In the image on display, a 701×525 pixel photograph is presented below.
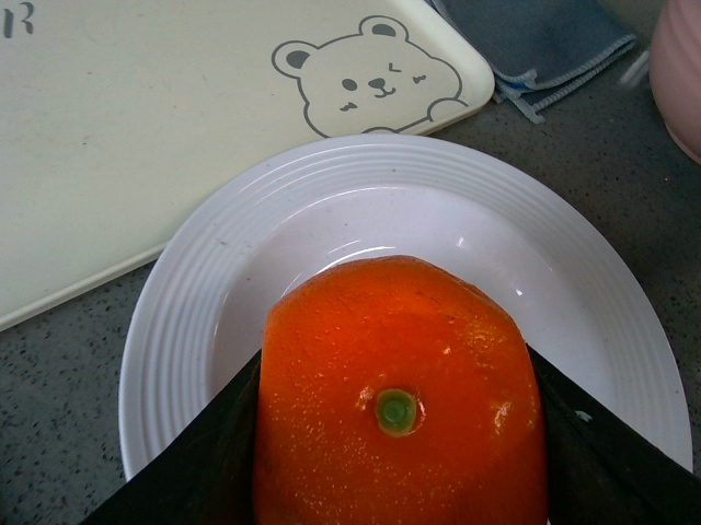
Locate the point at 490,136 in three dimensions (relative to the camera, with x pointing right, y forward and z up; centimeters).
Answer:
(8.6, 26.7, 8.2)

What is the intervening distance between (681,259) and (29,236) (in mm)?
333

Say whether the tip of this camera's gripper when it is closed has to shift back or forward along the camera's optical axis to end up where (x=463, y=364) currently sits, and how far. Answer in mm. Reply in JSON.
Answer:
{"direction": "back", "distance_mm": 25}

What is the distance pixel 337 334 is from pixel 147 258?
147 millimetres

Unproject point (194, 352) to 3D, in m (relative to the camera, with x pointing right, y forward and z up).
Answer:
(-0.056, 0.157, -0.030)

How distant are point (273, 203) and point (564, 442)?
147 mm

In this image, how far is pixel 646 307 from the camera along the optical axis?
18.6 centimetres

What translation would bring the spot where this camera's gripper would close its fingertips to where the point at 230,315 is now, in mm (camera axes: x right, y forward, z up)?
(-55, 68, 3)

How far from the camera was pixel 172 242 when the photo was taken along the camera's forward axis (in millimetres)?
170

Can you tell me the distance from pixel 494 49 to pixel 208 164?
20.6cm

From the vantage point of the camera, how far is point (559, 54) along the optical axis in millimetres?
300

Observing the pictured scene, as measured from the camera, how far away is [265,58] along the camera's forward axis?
0.271 metres

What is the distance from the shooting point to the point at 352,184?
0.200 m

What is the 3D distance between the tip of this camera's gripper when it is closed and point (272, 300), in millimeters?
94

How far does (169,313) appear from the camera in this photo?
0.160m

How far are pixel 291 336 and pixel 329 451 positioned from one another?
21 millimetres

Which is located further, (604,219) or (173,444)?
(604,219)

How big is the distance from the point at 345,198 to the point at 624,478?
15.6 cm

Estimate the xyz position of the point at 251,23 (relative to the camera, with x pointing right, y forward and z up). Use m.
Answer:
(-0.065, 0.285, 0.162)

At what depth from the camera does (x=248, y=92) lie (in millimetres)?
256

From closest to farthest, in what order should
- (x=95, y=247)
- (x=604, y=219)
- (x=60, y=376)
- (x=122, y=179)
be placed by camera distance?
(x=60, y=376), (x=95, y=247), (x=122, y=179), (x=604, y=219)

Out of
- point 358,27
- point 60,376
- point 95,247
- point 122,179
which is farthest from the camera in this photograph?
point 358,27

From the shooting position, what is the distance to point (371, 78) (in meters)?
0.273

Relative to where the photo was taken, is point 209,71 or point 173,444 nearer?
point 173,444

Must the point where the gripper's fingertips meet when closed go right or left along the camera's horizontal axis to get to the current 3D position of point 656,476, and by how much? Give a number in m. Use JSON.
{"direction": "right", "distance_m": 0.036}

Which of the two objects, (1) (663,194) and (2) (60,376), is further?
(1) (663,194)

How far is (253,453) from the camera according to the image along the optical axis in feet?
0.245
